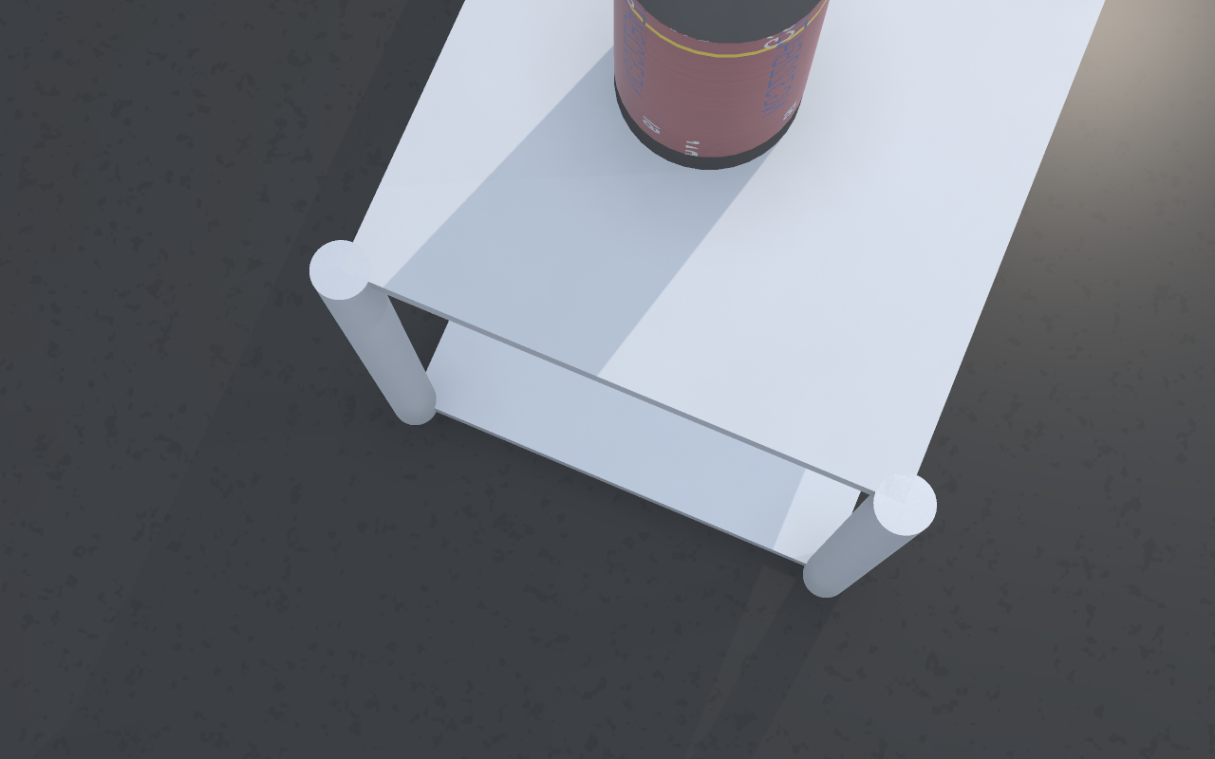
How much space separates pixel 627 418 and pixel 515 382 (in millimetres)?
56

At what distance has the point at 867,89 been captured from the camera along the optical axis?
0.695 m

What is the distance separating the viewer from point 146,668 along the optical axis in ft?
3.000

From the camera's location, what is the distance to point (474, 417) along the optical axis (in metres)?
0.927

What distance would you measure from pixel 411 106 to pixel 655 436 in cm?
20.7

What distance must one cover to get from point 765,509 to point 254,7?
359 millimetres

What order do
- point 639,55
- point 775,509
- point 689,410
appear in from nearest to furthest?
point 639,55 → point 689,410 → point 775,509

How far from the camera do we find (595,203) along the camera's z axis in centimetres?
68.7

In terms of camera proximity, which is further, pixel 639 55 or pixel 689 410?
pixel 689 410

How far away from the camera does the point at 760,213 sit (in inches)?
27.02

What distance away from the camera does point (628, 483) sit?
3.019 ft

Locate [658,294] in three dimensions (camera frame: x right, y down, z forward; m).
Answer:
(0.018, -0.030, 0.681)

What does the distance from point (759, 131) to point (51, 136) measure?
17.72 inches

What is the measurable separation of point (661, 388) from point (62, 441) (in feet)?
1.262

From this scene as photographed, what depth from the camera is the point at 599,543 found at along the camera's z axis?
925 millimetres

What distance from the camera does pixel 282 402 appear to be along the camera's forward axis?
0.939 m

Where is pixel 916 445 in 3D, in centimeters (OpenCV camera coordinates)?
(10.7, 2.3, 67.0)

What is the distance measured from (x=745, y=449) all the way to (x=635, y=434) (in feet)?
0.173

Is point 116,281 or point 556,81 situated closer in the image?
point 556,81

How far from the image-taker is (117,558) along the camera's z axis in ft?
3.033

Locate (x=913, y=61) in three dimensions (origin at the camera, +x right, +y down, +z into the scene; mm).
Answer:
(110, -114, 697)

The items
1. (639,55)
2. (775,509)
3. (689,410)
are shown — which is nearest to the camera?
(639,55)
